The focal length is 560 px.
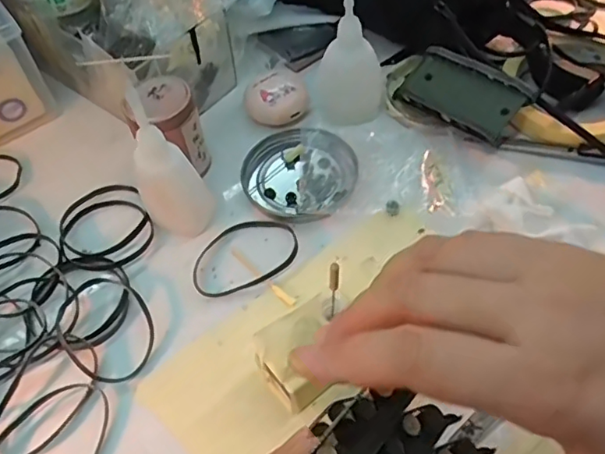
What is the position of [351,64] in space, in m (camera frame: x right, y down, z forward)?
(0.033, -0.110, 0.381)

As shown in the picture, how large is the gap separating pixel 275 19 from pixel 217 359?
29.6 cm

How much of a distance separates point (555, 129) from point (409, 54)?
13.6cm

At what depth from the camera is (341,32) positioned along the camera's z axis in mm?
369

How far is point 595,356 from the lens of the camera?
16.1 centimetres

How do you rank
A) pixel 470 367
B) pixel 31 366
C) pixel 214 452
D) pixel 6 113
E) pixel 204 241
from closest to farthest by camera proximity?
pixel 470 367
pixel 214 452
pixel 31 366
pixel 204 241
pixel 6 113

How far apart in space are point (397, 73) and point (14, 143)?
1.000 feet

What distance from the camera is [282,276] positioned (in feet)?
1.141

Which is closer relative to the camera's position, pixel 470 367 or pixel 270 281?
pixel 470 367

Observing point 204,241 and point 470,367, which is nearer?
point 470,367

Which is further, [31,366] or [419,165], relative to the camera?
[419,165]

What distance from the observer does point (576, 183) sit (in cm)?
37.4

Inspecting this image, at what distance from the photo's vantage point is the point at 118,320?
34.0 cm

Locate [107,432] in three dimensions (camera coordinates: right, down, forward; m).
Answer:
(-0.105, 0.111, 0.303)

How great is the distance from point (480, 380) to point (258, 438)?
166mm

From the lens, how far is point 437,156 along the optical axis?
1.269 feet

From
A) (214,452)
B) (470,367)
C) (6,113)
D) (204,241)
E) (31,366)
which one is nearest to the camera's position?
(470,367)

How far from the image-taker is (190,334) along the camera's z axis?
33.3 cm

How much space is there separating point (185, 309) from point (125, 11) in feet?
0.717

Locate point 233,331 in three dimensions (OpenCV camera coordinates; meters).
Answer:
(-0.041, 0.062, 0.331)

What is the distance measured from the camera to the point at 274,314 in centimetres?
33.3

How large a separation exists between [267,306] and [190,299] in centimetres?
4.9

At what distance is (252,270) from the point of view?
1.163 ft
